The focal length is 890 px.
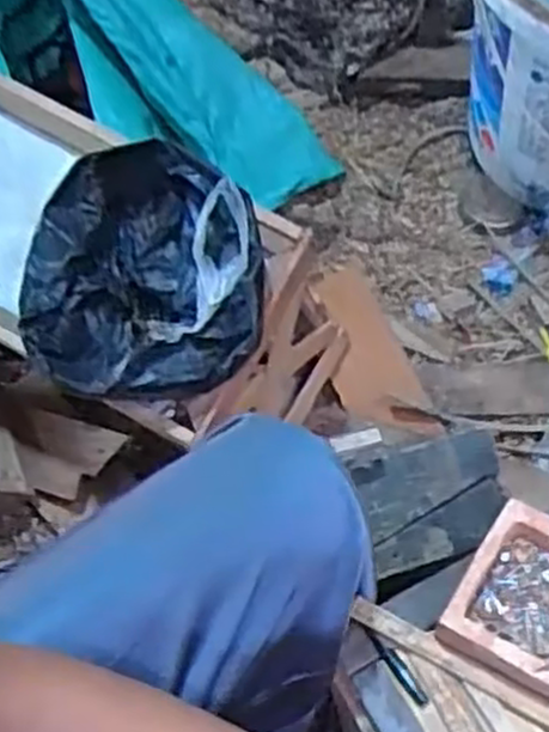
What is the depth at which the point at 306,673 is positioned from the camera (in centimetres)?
44.8

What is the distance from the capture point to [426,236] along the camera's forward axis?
3.864 ft

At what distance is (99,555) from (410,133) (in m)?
0.976

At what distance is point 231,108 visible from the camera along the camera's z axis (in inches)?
47.93

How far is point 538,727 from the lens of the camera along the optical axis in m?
0.474

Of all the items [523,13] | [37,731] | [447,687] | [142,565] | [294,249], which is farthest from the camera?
[523,13]

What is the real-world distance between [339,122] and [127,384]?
2.208ft

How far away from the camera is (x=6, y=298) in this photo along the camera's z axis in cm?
83.8

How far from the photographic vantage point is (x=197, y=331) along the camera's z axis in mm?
726

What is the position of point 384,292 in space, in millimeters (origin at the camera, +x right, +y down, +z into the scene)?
(137, -83, 1118)

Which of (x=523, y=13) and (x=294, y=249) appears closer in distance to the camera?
(x=294, y=249)

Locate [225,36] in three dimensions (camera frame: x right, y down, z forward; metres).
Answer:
(-0.054, -0.416, 1.317)

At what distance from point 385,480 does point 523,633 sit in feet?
1.213

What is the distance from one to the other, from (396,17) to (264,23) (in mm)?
173

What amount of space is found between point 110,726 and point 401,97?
1.069 m

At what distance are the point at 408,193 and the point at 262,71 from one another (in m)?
0.250

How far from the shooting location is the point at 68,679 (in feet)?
1.155

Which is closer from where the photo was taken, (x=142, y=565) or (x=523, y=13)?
(x=142, y=565)

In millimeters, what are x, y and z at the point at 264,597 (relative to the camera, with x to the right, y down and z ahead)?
(-5, 108, 408)

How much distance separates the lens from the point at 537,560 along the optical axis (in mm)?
519

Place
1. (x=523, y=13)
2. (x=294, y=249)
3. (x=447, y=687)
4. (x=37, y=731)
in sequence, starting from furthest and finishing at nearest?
1. (x=523, y=13)
2. (x=294, y=249)
3. (x=447, y=687)
4. (x=37, y=731)

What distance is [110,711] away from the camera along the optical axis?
0.347 meters

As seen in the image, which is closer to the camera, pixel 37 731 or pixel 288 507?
pixel 37 731
